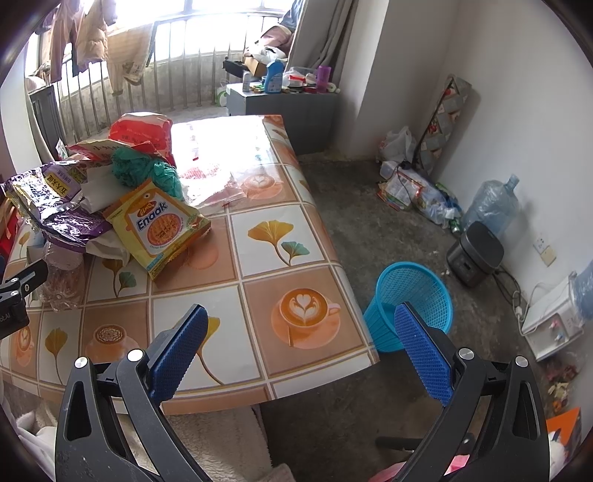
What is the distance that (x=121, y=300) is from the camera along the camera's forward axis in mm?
171

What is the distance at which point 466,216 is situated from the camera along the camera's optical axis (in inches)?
40.60

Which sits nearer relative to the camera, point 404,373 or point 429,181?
point 404,373

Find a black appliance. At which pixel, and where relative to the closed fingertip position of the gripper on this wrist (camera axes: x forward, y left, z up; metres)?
[474,256], offset (0.609, -0.699, -0.016)

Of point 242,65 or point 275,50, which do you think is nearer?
point 275,50

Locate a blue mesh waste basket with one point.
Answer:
(411, 300)

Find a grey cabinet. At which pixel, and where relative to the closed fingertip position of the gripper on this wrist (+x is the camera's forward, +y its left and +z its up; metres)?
[282,108], offset (0.855, 0.109, 0.710)

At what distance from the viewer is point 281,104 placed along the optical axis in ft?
3.153

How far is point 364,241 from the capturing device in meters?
0.925

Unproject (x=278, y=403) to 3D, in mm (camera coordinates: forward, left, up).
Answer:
(512, 70, -439)

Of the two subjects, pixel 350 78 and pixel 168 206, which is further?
pixel 350 78

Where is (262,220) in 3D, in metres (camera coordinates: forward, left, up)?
(0.265, 0.048, 0.027)

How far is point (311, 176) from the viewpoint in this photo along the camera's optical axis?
1.166 metres

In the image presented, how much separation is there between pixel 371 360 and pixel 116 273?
27.9 cm

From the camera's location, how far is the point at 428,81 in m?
1.015

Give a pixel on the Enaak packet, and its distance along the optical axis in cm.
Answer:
[159, 226], 21.3 cm

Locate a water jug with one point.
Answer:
[489, 208]

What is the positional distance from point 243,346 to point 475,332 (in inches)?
38.39

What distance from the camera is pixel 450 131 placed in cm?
105.4

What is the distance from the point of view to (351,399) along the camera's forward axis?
1.762 feet

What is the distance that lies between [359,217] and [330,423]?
0.840 metres

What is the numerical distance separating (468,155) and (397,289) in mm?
1068
